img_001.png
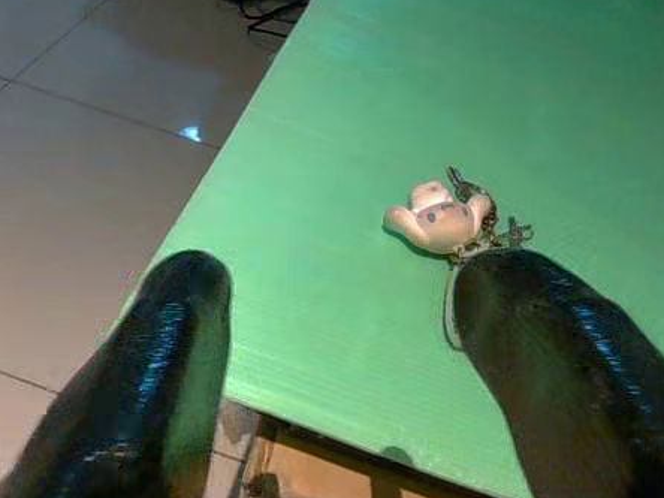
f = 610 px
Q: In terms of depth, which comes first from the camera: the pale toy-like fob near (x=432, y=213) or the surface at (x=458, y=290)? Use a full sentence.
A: Depth-wise, of the pale toy-like fob near (x=432, y=213) and the surface at (x=458, y=290), the nearer is the surface at (x=458, y=290).
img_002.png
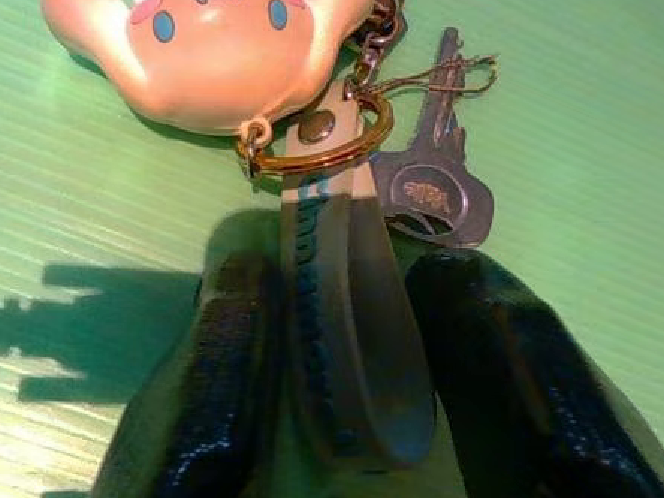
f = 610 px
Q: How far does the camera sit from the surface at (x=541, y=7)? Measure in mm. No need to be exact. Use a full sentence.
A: The surface at (x=541, y=7) lies at roughly 141 millimeters from the camera.
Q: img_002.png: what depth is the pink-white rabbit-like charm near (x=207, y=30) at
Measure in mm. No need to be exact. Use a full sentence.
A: The photo places the pink-white rabbit-like charm near (x=207, y=30) at a depth of 90 millimeters.
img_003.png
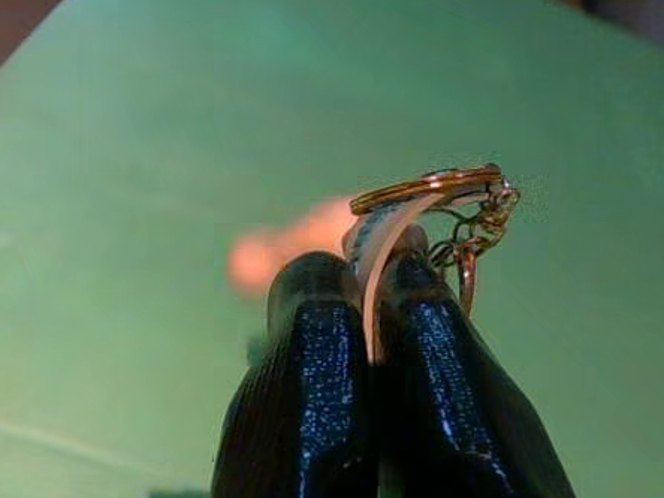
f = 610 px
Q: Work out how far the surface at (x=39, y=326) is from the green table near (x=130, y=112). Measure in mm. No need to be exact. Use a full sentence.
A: Going straight from the surface at (x=39, y=326) to the green table near (x=130, y=112) covers 110 millimeters.
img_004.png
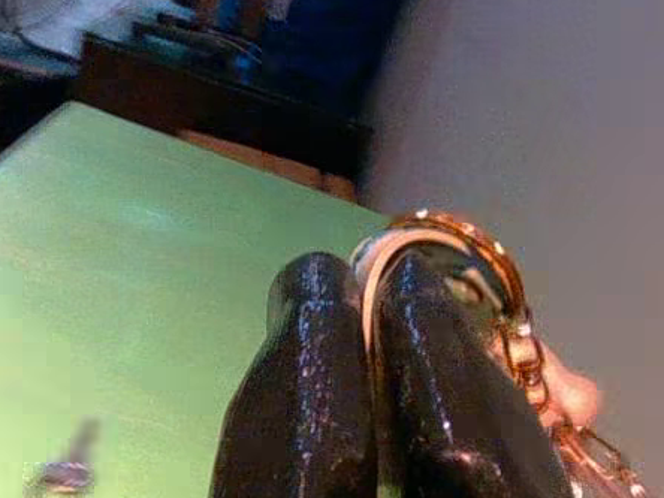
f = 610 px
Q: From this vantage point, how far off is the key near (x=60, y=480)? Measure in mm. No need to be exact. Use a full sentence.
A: The estimated depth of the key near (x=60, y=480) from the camera is 308 millimeters.
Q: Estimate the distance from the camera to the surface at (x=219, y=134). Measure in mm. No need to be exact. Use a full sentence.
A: The estimated depth of the surface at (x=219, y=134) from the camera is 1024 millimeters.
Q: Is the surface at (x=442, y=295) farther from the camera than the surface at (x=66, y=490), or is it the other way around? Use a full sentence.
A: Looking at the surface at (x=442, y=295) and the surface at (x=66, y=490), the one further back is the surface at (x=66, y=490).
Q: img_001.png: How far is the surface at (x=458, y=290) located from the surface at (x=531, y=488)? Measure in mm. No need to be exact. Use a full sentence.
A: Going straight from the surface at (x=458, y=290) to the surface at (x=531, y=488) covers 37 millimeters.
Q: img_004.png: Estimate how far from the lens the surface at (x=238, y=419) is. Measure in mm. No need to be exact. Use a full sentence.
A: The estimated depth of the surface at (x=238, y=419) from the camera is 66 millimeters.
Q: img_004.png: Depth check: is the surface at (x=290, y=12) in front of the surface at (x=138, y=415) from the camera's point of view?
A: No
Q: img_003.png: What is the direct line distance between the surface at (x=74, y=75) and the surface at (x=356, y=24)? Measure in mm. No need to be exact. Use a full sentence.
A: The direct distance between the surface at (x=74, y=75) and the surface at (x=356, y=24) works out to 177 millimeters.
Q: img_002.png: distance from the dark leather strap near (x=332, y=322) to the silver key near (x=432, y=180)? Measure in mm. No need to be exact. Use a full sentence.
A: Taking depth into account, the dark leather strap near (x=332, y=322) and the silver key near (x=432, y=180) are 37 millimeters apart.
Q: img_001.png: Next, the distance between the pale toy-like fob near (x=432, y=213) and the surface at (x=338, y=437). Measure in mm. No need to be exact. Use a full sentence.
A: The pale toy-like fob near (x=432, y=213) and the surface at (x=338, y=437) sit about 111 millimeters from each other.
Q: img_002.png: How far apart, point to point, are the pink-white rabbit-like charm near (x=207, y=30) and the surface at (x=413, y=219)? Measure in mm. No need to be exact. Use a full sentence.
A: The direct distance between the pink-white rabbit-like charm near (x=207, y=30) and the surface at (x=413, y=219) works out to 46 millimeters.
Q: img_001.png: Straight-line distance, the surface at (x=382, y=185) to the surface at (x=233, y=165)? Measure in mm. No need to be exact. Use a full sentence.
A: Measured point to point, the surface at (x=382, y=185) and the surface at (x=233, y=165) are 76 millimeters apart.
